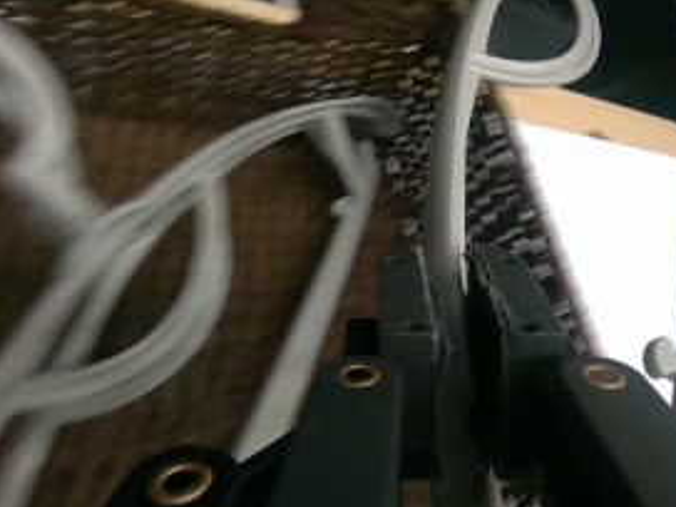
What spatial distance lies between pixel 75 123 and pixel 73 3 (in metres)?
0.06

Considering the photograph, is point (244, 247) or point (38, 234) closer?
point (38, 234)

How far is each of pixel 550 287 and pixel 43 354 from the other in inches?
8.07

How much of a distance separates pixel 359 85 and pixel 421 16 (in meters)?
0.06

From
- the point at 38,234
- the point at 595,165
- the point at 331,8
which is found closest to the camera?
the point at 38,234

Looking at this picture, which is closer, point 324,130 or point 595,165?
point 324,130

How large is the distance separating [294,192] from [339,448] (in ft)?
0.97

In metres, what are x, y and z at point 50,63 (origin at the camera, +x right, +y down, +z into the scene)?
(-0.154, -0.103, 0.311)

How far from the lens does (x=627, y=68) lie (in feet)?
5.06

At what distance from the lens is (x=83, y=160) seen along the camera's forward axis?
0.30 metres

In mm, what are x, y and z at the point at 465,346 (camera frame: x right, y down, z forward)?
(23, 16, 93)

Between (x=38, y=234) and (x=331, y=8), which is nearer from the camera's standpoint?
(x=38, y=234)

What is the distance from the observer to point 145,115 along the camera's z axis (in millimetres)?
328

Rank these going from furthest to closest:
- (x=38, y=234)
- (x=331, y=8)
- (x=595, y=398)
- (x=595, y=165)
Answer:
(x=595, y=165) → (x=331, y=8) → (x=38, y=234) → (x=595, y=398)

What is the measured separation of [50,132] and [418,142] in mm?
214

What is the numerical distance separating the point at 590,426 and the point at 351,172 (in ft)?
0.94

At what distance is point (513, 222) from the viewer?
271mm

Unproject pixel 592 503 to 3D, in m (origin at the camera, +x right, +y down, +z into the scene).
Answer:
(0.030, 0.029, 0.059)

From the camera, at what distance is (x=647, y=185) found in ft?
1.94

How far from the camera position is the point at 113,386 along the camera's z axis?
202mm

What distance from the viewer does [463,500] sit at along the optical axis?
8.0cm

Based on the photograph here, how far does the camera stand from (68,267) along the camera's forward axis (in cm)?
19.6

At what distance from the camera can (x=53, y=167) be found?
0.686 feet
